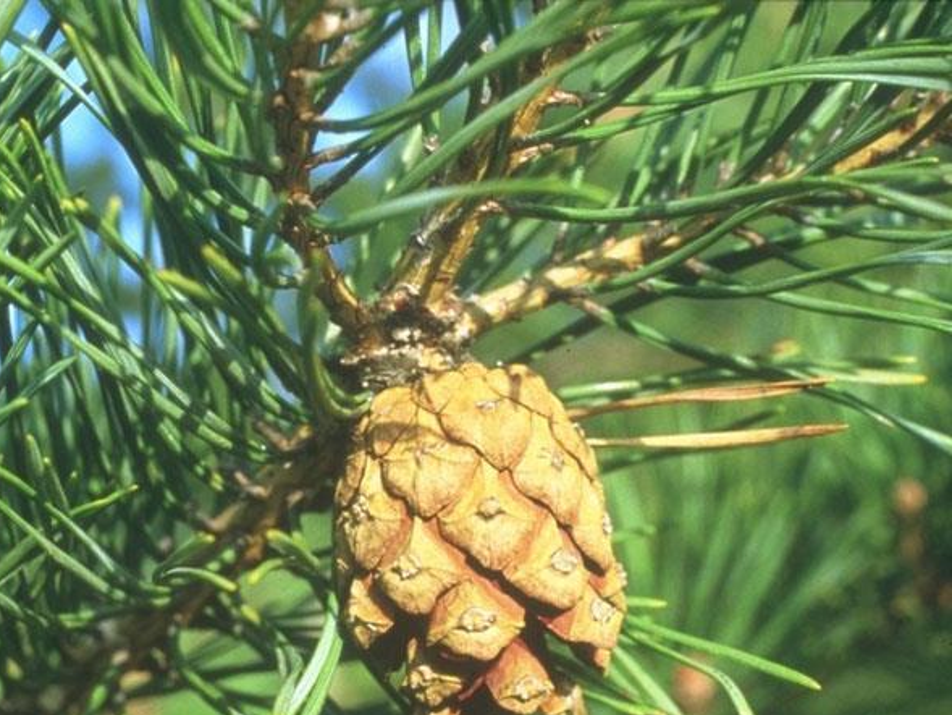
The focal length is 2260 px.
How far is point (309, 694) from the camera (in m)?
0.247
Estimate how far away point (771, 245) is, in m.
0.271
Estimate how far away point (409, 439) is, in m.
0.247
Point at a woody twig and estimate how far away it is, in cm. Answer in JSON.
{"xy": [669, 241], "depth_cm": 26.9}
